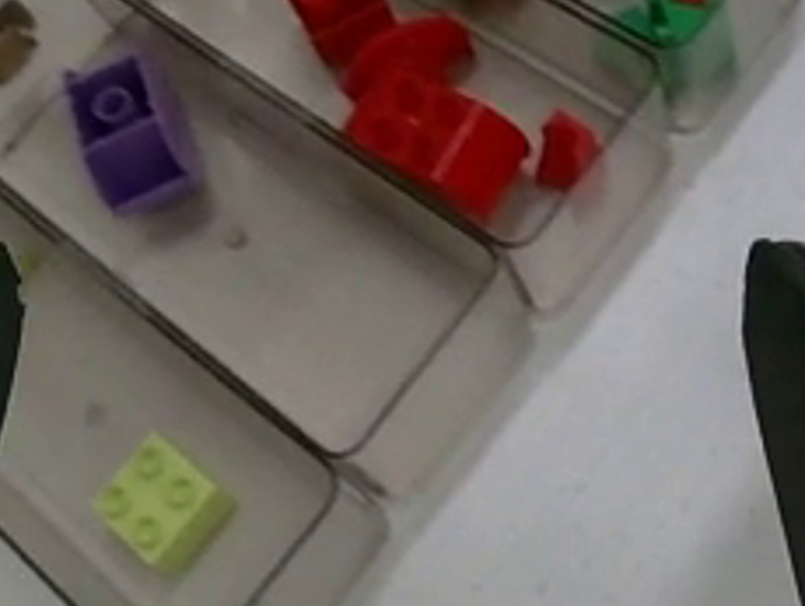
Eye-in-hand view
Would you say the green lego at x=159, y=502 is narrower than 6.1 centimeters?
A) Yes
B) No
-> A)
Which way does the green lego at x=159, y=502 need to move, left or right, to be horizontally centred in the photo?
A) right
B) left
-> A)
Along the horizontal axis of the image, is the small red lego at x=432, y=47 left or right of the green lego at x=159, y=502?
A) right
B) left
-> A)
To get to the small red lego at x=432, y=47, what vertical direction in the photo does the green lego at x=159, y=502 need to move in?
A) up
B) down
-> A)
